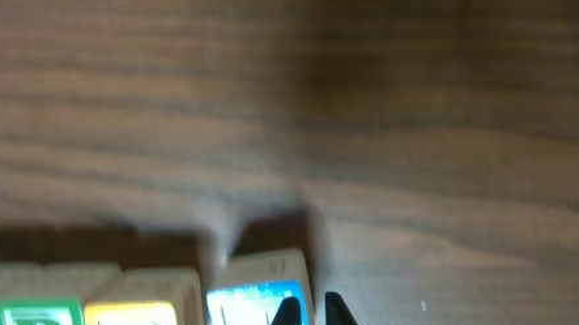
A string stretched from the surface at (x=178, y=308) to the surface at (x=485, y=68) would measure 13.2 centimeters.
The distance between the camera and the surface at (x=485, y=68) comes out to 14.8 centimeters.
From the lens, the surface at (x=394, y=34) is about 14.9 centimeters away.
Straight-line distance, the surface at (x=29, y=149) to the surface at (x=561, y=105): 19.5 centimeters.
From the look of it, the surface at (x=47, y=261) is 16.5 centimeters from the camera.
